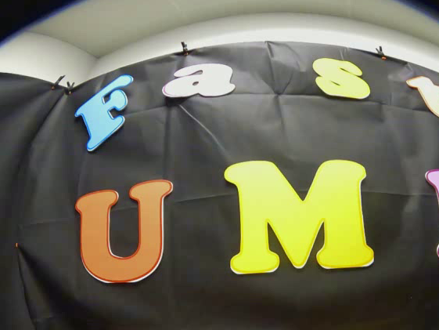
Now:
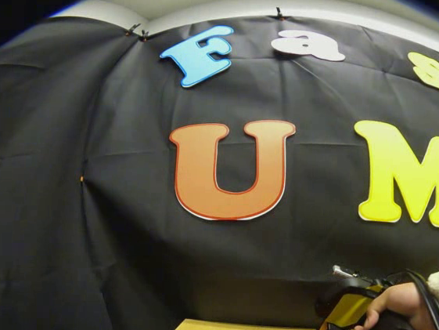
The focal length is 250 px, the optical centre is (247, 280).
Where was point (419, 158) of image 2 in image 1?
[301, 194]
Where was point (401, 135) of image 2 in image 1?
[278, 171]
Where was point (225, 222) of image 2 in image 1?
[120, 284]
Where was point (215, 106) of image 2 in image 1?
[110, 169]
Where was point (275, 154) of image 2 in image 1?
[154, 217]
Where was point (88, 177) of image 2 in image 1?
[21, 243]
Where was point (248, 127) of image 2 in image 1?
[133, 191]
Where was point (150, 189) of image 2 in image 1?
[64, 254]
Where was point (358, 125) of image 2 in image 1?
[228, 171]
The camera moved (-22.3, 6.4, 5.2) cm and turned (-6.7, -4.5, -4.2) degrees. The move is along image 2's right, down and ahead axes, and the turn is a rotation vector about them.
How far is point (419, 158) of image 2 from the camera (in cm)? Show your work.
Same point in image 1: (301, 194)
Lens distortion: too large to triangulate
Depth by eye ≈ 41.4 cm
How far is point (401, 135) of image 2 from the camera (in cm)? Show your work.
Same point in image 1: (278, 171)
Lens distortion: too large to triangulate
Depth by eye ≈ 40.8 cm
